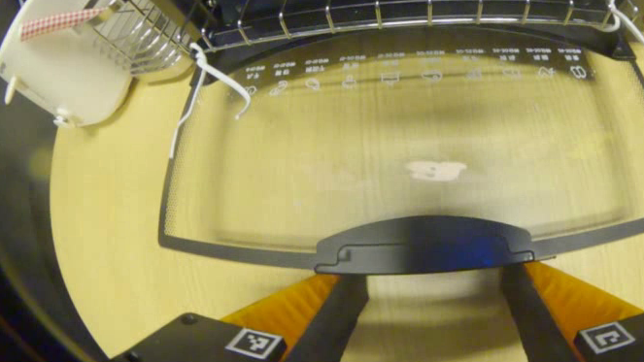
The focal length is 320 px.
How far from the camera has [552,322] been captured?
7.2 cm

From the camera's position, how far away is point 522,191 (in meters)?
0.143

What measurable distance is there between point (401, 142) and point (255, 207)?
0.101 metres

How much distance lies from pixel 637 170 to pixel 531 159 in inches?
3.09

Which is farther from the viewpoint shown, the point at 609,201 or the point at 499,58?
the point at 499,58

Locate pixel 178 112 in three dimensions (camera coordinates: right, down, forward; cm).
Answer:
(-13.1, -5.9, 24.8)

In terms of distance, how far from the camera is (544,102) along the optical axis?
0.146 metres

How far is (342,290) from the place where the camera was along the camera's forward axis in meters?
0.131

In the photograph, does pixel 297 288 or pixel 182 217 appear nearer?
pixel 297 288

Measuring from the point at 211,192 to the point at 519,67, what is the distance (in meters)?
0.229

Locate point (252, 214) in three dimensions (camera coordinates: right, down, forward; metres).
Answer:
(-0.045, 0.025, 0.195)

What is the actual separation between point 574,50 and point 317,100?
0.186m

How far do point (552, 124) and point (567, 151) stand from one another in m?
0.022

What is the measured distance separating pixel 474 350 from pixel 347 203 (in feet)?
0.401

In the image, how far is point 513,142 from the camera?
0.490 ft

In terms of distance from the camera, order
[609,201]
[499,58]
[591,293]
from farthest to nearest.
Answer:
[499,58] > [609,201] > [591,293]

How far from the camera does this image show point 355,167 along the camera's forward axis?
17.8 cm

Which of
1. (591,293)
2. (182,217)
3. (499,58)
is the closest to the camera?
(591,293)

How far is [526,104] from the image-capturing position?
15.0 cm

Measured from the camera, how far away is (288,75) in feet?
0.682

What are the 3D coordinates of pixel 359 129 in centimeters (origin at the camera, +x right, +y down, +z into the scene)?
(2.2, -3.5, 18.2)

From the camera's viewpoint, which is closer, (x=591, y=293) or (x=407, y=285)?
(x=591, y=293)

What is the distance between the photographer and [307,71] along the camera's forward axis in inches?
7.99
